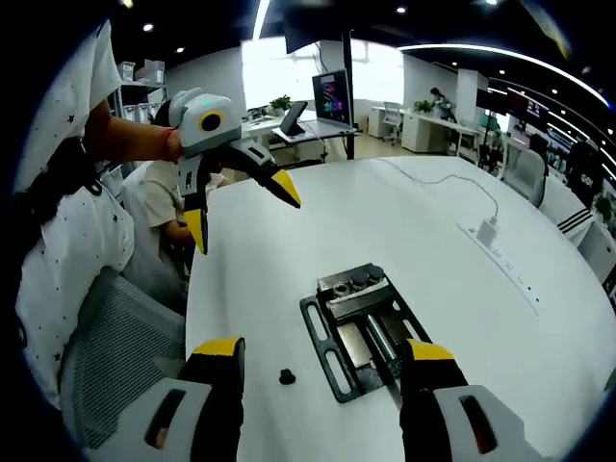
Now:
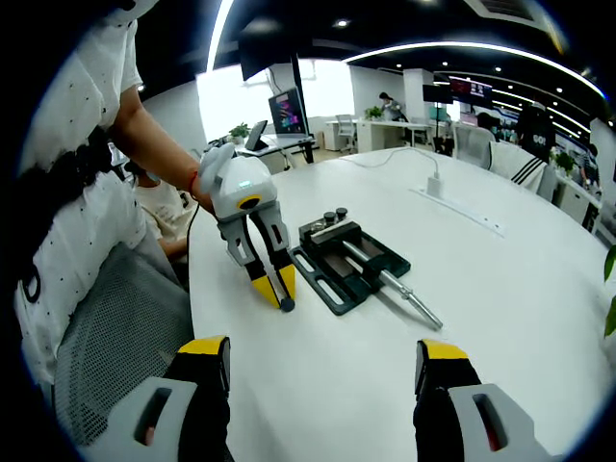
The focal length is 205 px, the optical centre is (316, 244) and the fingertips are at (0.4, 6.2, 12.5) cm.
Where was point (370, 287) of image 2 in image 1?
[381, 383]
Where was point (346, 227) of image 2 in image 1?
[376, 296]
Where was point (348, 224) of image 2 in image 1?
[381, 291]
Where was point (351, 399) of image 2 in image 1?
out of view
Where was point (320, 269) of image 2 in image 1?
[333, 339]
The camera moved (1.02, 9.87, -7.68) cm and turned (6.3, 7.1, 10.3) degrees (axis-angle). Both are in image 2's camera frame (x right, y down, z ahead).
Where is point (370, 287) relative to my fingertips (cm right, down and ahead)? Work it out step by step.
Same point in image 1: (381, 383)
Lens distortion: too large to triangulate
Depth by eye ≈ 24.2 cm
Right of the camera ≈ 6.6 cm
Down from the camera ≈ 5.3 cm
Offset = (right, down, depth) - fingertips = (6.6, 5.3, 24.2) - (0.4, 6.2, 12.5) = (6.2, -0.9, 11.7) cm
Between the fingers? no
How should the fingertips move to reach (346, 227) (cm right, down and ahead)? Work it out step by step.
Same point in image 1: (376, 296)
Lens distortion: small
Corrected for the turn = (376, 296) rotated by (-6.3, -7.1, -10.3) degrees = (361, 309)
Disparity in y = 309 - 227 = 82 px
Pixels from centre = 309 - 244 = 65 px
Depth = (focal length × move down - pixels from centre × move ahead) / disparity = (205 × 9.87 - 65 × (-7.68)) / 82 = (2023.35 - (-499.2)) / 82 = 2522.55 / 82 = 30.8 cm
Right of the camera = (x - centre x) × depth / focal length = (346 - 316) × 30.8 / 205 = 4.5 cm
Down from the camera = (y - centre y) × depth / focal length = (227 - 244) × 30.8 / 205 = -2.6 cm
Offset = (right, down, depth) - fingertips = (4.5, -2.6, 30.8) - (0.4, 6.2, 12.5) = (4.1, -8.8, 18.3) cm
Between the fingers? no
